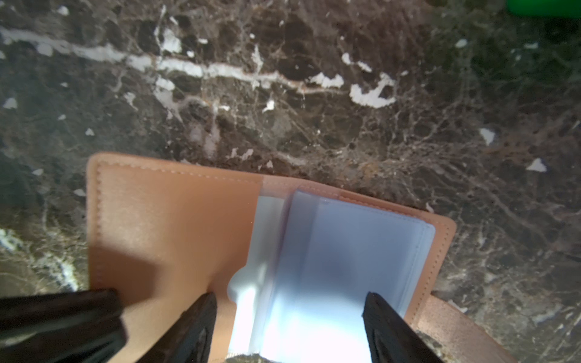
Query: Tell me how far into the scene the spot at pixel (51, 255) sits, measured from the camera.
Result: ~12.6 cm.
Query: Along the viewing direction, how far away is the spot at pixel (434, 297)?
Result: ~11.3 cm.
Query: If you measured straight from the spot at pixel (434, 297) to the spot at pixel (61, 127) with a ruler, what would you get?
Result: ~22.2 cm.
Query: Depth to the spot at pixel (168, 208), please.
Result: ~9.6 cm.
